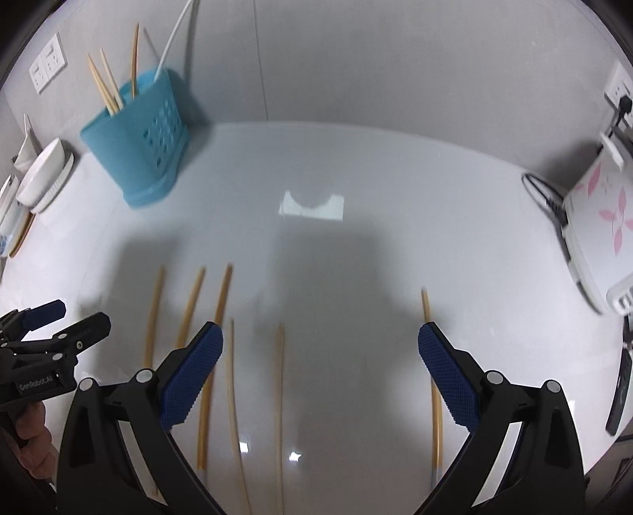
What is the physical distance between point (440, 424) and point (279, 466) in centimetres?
12.1

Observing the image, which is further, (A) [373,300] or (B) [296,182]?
(B) [296,182]

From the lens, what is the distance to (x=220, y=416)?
0.468ft

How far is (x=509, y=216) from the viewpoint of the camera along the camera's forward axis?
236 millimetres

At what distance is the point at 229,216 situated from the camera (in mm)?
229

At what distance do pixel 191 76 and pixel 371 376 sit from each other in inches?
15.33

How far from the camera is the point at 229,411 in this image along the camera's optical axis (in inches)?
5.72

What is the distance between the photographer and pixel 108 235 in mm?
222

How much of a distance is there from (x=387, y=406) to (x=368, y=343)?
0.050 m

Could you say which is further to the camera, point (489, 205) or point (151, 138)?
point (489, 205)

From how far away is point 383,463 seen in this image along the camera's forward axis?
0.126 metres

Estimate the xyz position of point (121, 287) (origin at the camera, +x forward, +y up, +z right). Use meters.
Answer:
(0.190, -0.025, -0.199)

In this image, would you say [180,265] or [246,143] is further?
[246,143]

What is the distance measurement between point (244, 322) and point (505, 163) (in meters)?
0.416

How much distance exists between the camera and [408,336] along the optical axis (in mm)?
174

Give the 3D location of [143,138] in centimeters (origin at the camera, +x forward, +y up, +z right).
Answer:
(17.9, 12.5, -17.6)

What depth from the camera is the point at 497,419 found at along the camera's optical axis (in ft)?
0.150
